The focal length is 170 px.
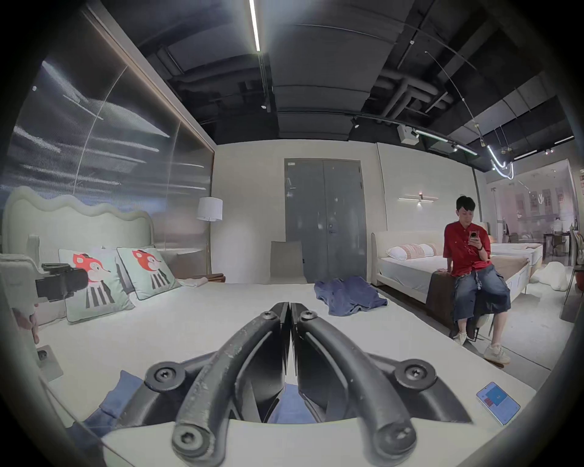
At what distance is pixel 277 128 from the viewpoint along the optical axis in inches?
117.95

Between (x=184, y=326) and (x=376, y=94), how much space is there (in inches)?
165.57

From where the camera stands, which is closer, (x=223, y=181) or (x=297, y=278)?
(x=297, y=278)

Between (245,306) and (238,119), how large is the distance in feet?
11.925

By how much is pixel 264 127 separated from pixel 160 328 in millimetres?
3546

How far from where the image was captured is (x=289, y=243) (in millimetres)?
2053

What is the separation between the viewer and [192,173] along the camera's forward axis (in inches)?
91.14

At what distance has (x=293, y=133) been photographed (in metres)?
2.860

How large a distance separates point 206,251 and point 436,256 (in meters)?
3.859

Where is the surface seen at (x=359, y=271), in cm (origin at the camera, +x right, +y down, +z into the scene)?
(122.3, 68.9, 294.7)

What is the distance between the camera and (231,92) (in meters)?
2.503

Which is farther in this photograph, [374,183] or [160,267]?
[374,183]

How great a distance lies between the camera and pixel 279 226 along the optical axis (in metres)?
2.936

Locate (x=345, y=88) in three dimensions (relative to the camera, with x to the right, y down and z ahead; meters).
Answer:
(0.704, -1.891, 1.652)

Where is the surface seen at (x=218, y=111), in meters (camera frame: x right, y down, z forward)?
(-1.635, -2.732, 3.006)

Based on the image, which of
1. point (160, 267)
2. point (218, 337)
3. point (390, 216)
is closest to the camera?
point (218, 337)

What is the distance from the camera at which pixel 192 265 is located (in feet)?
7.497

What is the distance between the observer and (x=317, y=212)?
116.63 inches

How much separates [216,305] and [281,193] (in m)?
2.403

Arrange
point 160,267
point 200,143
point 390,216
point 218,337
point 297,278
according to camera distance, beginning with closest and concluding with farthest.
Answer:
1. point 218,337
2. point 160,267
3. point 297,278
4. point 200,143
5. point 390,216

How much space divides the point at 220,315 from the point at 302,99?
8.635ft

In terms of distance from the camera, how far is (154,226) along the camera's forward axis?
1.513 m

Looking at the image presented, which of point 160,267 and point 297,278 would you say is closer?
point 160,267
